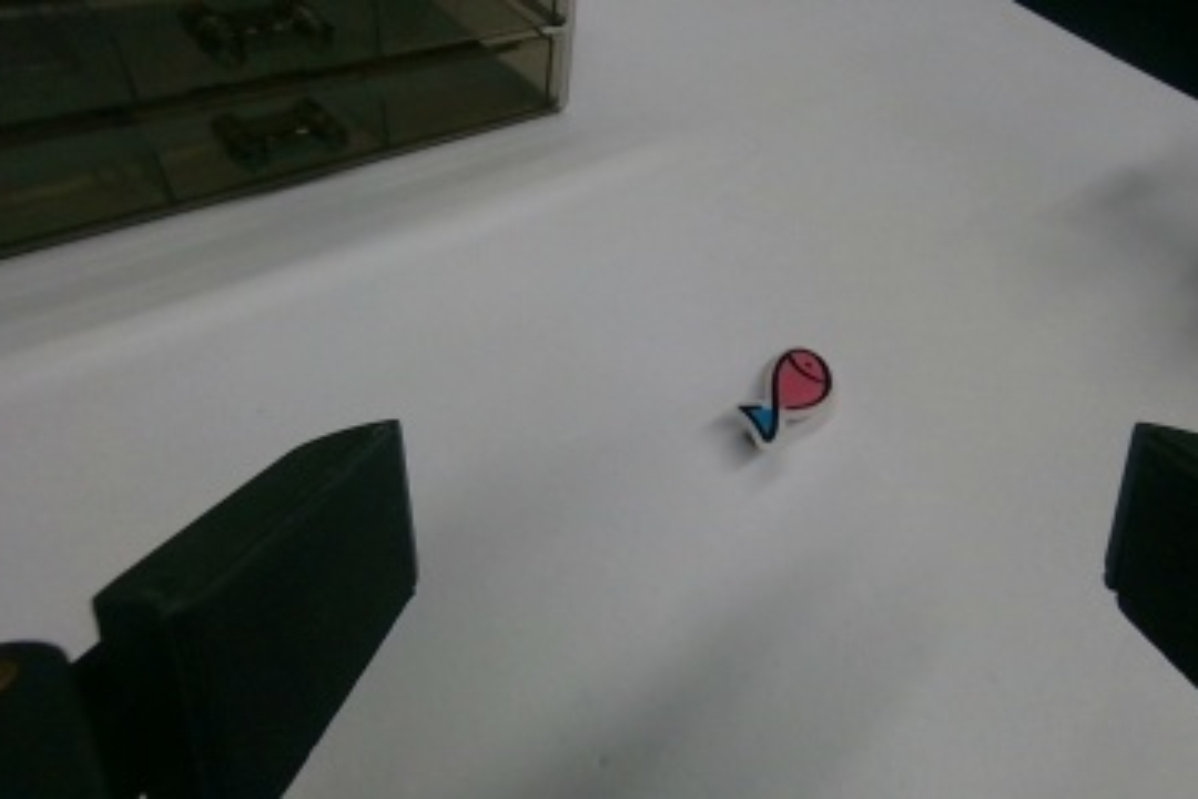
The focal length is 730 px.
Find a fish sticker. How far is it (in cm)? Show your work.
Location: (797, 407)
Edge pixels: (767, 380), (809, 422)
Span in the image = sqrt((809 - 767)**2 + (422 - 380)**2) = 59 px
Real span ~ 1.9 cm
Distance = focal length * real span / span in the image = 730 * 1.9 / 59 = 23.5 cm
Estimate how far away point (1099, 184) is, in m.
0.39
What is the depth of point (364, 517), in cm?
7.6
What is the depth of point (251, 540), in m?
0.06
